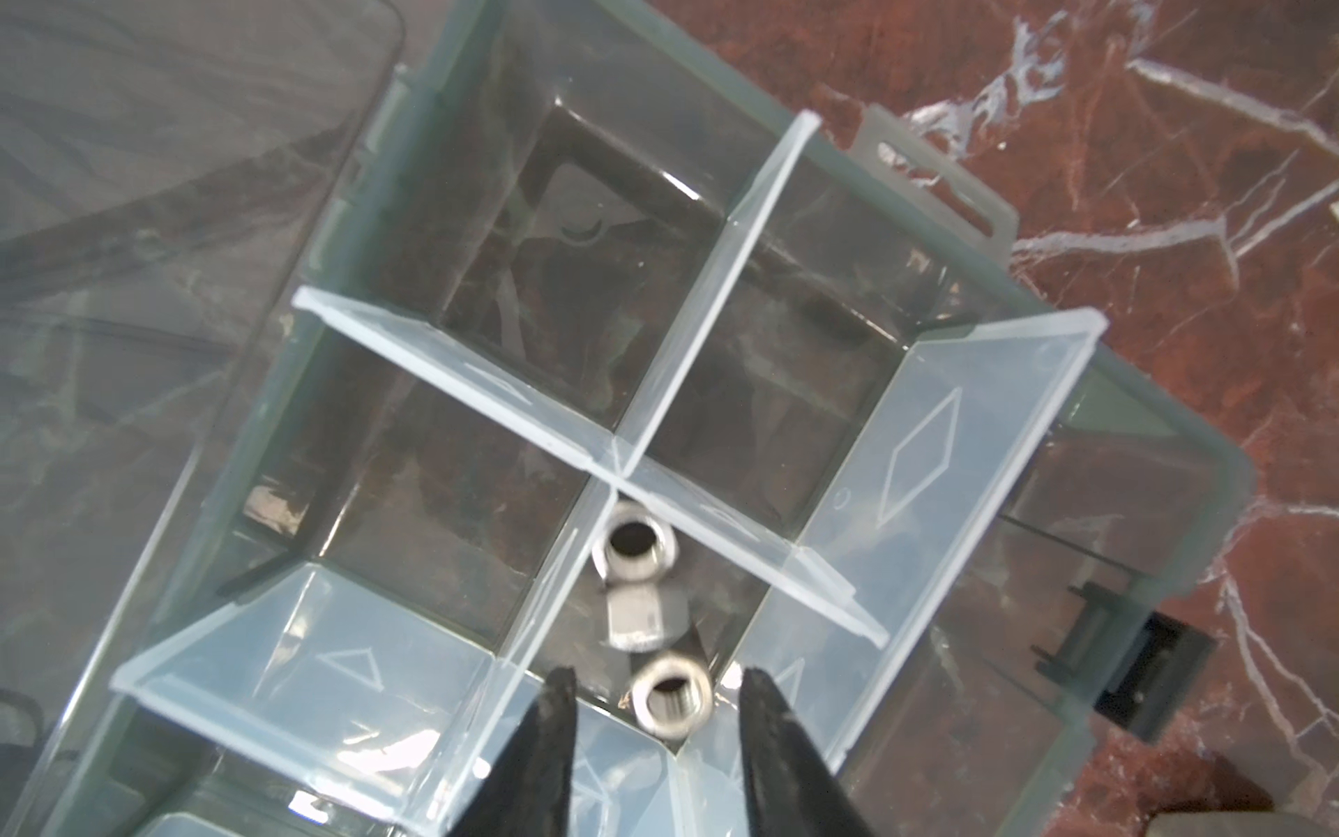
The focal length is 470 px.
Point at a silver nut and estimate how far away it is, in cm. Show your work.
Position in the image: (648, 608)
Opposite edges: (608, 619), (688, 615)
Apparent size = √((688 - 608)² + (619 - 615)²) = 80 px
Physical size ≈ 2.4 cm
Depth = focal length × physical size / apparent size = 470 × 2.4 / 80 = 14.1 cm
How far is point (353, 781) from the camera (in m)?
0.091
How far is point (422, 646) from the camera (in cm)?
13.2
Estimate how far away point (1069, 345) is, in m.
0.093
